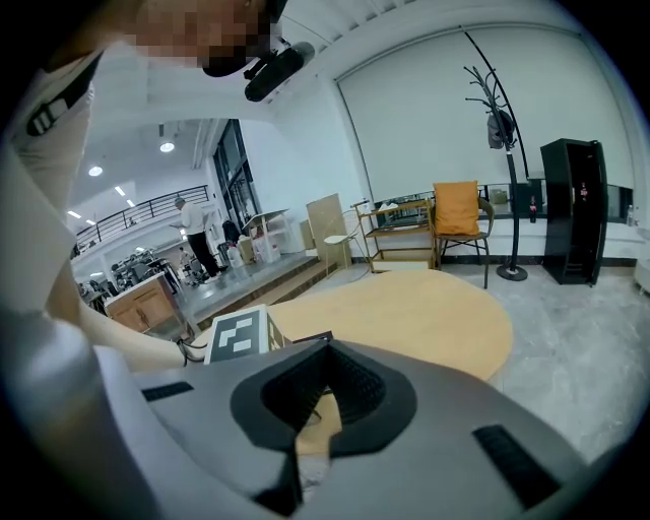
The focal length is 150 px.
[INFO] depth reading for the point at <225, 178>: 4.46m
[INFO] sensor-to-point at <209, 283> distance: 2.16m
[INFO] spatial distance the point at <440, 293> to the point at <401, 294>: 0.12m
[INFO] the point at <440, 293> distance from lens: 0.39m
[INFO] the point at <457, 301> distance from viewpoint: 0.34m
